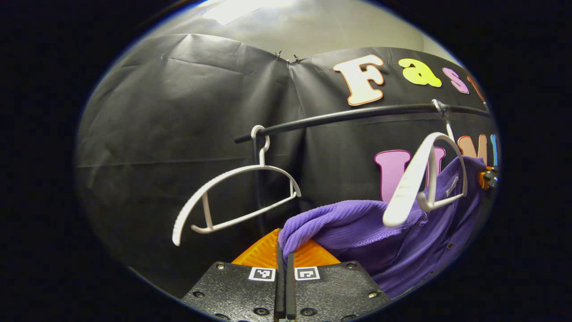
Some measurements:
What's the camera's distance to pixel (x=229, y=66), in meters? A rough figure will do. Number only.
0.41

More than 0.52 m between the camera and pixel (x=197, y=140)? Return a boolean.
False

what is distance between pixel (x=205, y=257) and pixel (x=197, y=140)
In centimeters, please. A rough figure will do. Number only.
37

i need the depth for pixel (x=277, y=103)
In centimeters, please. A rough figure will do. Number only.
56

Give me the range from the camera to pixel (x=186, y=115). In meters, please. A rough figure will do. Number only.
0.29

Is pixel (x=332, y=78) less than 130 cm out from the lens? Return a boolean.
True

